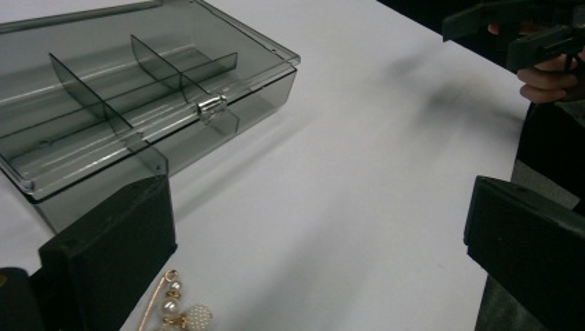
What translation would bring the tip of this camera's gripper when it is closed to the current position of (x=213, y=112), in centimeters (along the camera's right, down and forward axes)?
(-5.7, -3.9, 6.4)

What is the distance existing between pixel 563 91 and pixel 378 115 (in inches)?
7.52

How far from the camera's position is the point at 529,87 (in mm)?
322

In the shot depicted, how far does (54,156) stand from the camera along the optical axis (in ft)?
0.601

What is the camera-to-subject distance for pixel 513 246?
7.1 cm

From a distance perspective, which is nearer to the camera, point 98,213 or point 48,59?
point 98,213

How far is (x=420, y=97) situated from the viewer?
0.357m

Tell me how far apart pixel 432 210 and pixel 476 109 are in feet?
0.682

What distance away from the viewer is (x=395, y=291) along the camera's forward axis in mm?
189

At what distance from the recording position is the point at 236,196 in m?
0.202

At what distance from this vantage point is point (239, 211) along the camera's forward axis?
0.195m

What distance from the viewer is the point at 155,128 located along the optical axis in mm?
151

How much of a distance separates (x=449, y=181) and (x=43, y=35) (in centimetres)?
32.7

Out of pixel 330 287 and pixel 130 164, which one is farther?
pixel 330 287

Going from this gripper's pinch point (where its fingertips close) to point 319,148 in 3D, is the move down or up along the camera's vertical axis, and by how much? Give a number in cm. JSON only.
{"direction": "up", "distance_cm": 2.2}

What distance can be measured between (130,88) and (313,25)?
0.875 ft

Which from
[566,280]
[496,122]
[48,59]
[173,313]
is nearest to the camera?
[566,280]

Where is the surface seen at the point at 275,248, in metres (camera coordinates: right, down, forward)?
(-0.011, 0.051, 0.185)

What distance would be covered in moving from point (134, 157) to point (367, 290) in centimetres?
15.3

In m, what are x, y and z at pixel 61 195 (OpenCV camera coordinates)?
(-0.097, 0.012, 0.125)

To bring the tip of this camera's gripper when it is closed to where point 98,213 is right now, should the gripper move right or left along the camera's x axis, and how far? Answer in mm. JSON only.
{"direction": "left", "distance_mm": 53}

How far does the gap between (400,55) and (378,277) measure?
0.335 meters

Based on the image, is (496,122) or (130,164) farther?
(496,122)

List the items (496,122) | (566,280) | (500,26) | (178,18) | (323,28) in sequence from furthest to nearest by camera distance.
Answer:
(323,28)
(496,122)
(500,26)
(178,18)
(566,280)

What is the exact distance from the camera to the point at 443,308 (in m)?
0.190

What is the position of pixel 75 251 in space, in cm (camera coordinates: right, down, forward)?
(-3.9, 1.6, 5.4)

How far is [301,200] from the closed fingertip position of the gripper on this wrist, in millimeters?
102
